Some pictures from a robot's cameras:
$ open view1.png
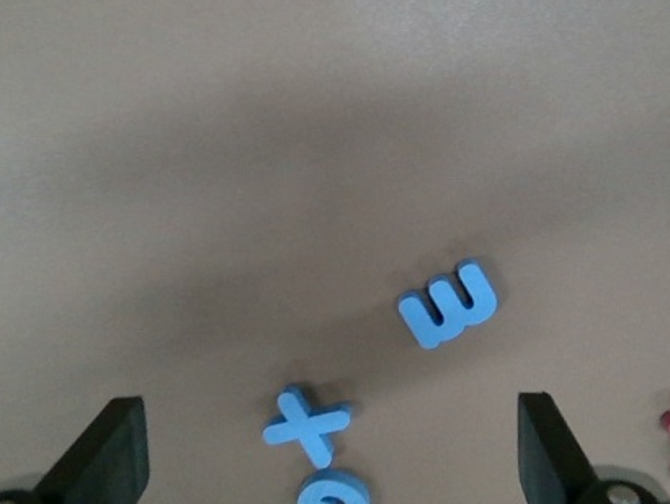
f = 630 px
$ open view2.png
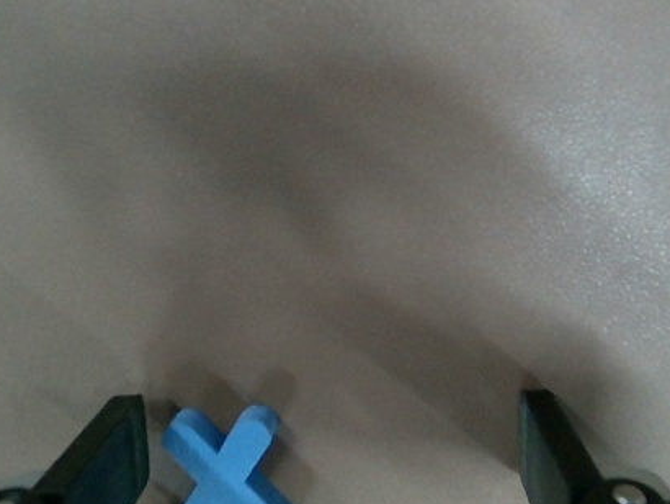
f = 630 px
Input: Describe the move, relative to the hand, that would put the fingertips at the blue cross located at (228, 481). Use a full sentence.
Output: The gripper-frame move from the fingertips to the blue cross located at (228, 481) is 0.022 m to the left, 0.007 m down and 0.024 m back.
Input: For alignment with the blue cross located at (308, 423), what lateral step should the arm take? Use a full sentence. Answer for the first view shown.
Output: The left/right displacement of the blue cross located at (308, 423) relative to the tool tip is 0.016 m to the left.
